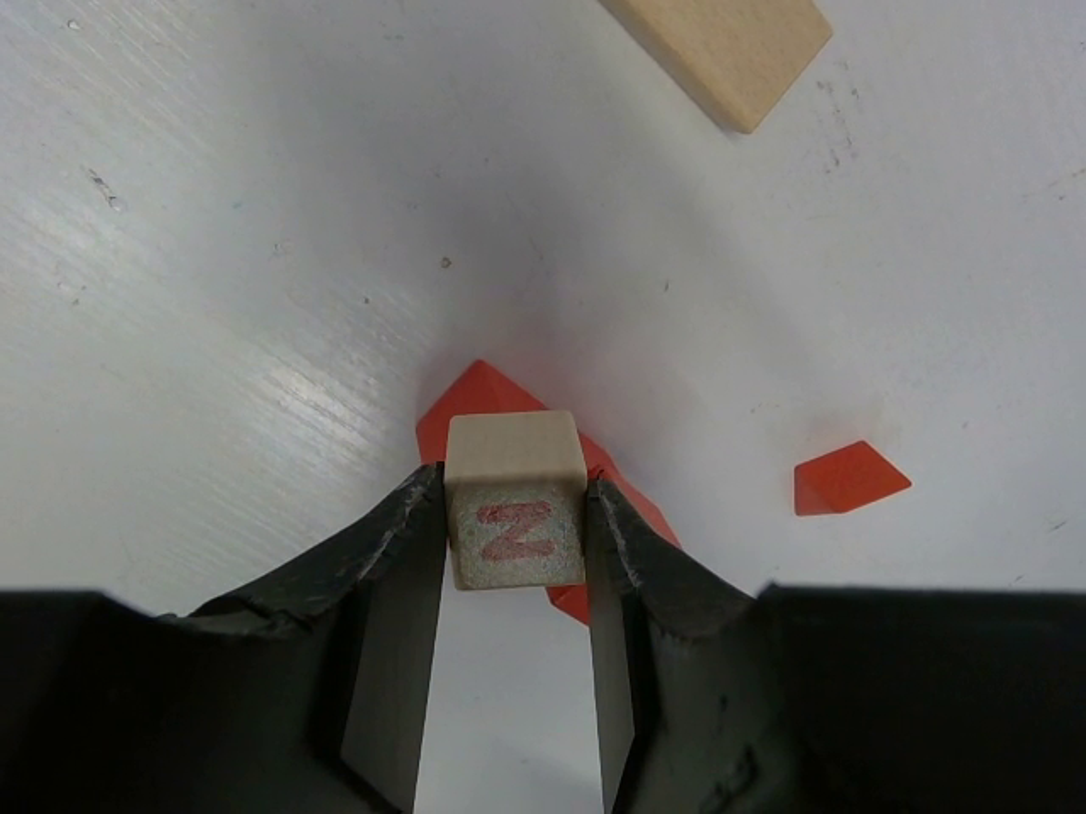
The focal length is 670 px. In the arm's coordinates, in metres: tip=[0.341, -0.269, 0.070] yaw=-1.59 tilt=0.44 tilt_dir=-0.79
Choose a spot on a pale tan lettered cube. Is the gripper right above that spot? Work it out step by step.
Pale tan lettered cube: pixel (515, 465)
Where the gripper would land: (516, 487)
Gap right in the image: about -0.002 m
Gap up in the image: about 0.011 m
Image right, in the arm's axes = (cos(yaw), sin(yaw)) = (cos(-1.59), sin(-1.59)) = (-0.019, -1.000)
Image up, in the arm's axes = (-sin(yaw), cos(yaw)) = (1.000, -0.019)
Move = gap right * image right + gap up * image up = -0.002 * (-0.019, -1.000) + 0.011 * (1.000, -0.019) = (0.011, 0.002) m
Goal = tip + move = (0.341, -0.269) + (0.011, 0.002) = (0.352, -0.267) m
Distance to move = sqrt(0.011^2 + 0.002^2) = 0.011 m
Lined up (within 0.02 m)? 0.011 < 0.02, so yes
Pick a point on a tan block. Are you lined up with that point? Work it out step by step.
Tan block: pixel (733, 51)
Where the gripper would land: (516, 487)
Gap right in the image: about 0.062 m
Gap up in the image: about 0.083 m
Image right, in the arm's axes = (cos(yaw), sin(yaw)) = (cos(-1.59), sin(-1.59)) = (-0.019, -1.000)
Image up, in the arm's axes = (-sin(yaw), cos(yaw)) = (1.000, -0.019)
Move = gap right * image right + gap up * image up = 0.062 * (-0.019, -1.000) + 0.083 * (1.000, -0.019) = (0.082, -0.064) m
Goal = tip + move = (0.341, -0.269) + (0.082, -0.064) = (0.423, -0.333) m
Distance to move = sqrt(0.082^2 + (-0.064)^2) = 0.104 m
Lined up (within 0.02 m)? 0.104 >= 0.02, so no
